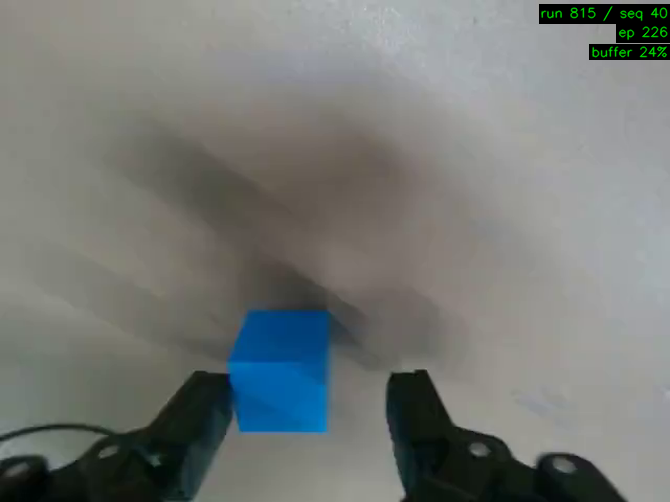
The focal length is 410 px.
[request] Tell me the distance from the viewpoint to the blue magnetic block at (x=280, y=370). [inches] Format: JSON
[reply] {"result_in": 5}
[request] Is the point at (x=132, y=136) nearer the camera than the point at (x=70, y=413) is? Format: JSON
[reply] {"result": true}
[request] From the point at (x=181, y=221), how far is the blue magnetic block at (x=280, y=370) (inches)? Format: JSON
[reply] {"result_in": 3}
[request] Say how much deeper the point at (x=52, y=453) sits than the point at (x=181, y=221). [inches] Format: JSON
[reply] {"result_in": 2}
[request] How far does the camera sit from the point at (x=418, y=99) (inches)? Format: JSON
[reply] {"result_in": 5}
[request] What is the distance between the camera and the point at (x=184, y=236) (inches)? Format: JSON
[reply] {"result_in": 6}
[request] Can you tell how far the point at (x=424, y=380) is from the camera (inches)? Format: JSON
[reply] {"result_in": 5}
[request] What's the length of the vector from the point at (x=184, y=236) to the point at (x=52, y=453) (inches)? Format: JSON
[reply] {"result_in": 6}
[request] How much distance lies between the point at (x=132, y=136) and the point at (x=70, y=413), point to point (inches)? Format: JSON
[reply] {"result_in": 6}
